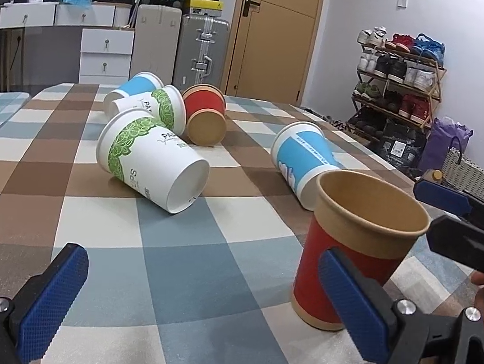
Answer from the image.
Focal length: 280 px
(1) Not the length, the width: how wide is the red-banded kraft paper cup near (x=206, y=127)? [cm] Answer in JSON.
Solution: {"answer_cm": 4.9}
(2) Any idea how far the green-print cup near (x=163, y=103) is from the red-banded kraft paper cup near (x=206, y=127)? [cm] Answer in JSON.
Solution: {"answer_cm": 6.5}
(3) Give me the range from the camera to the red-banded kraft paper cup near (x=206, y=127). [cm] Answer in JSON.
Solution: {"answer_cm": 36.5}
